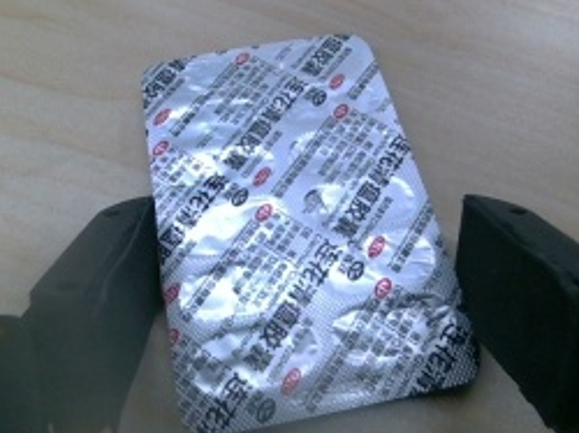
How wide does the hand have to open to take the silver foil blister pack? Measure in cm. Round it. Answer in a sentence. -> Edge to edge, the silver foil blister pack spans 5 centimetres.
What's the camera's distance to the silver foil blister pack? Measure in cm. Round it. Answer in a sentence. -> The range from the camera to the silver foil blister pack is 9 centimetres.
